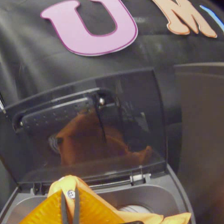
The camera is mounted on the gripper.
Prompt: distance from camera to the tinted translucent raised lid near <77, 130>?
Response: Somewhere near 0.219 m.

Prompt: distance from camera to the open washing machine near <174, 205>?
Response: Somewhere near 0.163 m.

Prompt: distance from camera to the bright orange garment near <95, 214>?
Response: Somewhere near 0.079 m.

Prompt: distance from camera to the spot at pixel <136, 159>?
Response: Somewhere near 0.237 m.

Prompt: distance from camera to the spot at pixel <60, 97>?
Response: Somewhere near 0.202 m.

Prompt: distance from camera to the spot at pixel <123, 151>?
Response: Somewhere near 0.234 m.

